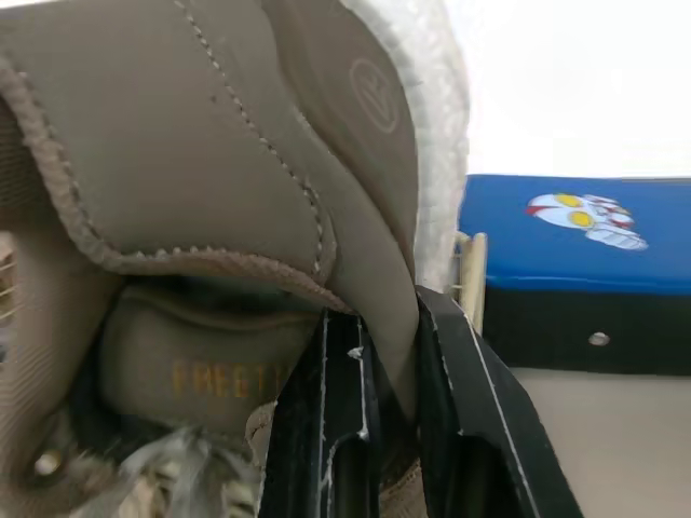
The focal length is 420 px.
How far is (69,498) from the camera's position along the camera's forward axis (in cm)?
9.2

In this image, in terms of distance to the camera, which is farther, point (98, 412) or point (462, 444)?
point (98, 412)

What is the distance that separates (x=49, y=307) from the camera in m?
0.085

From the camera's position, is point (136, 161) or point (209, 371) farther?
point (209, 371)

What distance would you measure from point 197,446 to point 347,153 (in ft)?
0.246

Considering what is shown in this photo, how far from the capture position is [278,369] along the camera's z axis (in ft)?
0.291

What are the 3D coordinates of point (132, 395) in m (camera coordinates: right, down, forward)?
(-0.050, 0.031, 0.097)

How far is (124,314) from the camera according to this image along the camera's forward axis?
95 millimetres

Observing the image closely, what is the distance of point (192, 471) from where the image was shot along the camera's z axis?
0.095 metres

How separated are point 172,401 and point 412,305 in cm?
6.1

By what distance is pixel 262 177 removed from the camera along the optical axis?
0.065m

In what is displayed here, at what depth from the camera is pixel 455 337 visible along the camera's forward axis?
0.232 feet

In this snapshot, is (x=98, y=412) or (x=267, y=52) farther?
(x=98, y=412)

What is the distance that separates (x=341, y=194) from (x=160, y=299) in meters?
0.052

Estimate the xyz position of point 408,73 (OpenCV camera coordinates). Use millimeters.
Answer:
(16, -49, 109)

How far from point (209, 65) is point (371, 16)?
0.055m

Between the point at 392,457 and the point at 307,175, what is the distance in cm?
5.4

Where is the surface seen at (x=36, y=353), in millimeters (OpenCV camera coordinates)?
(-66, 20, 89)

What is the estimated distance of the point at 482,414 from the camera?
0.061m

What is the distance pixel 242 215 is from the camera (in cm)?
6.4

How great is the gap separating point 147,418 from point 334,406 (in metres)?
0.061
